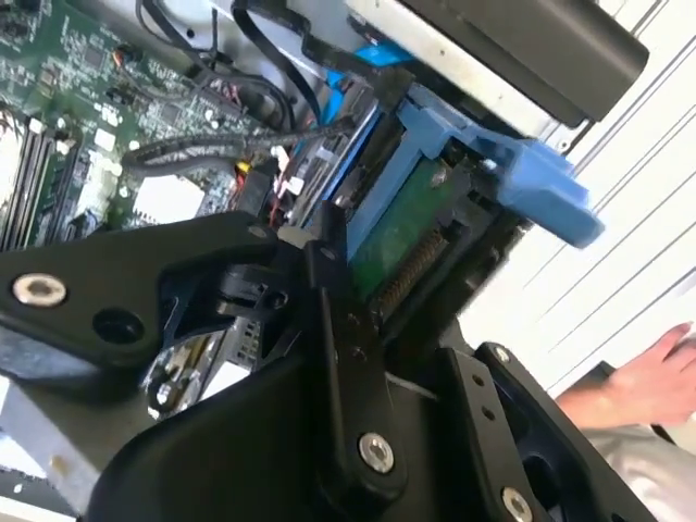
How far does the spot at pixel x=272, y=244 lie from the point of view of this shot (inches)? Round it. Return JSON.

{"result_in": 4}

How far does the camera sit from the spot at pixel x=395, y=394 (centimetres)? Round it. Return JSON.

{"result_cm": 9}

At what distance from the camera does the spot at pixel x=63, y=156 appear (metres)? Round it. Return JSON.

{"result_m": 0.32}

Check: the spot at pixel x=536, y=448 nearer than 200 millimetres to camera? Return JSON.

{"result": true}

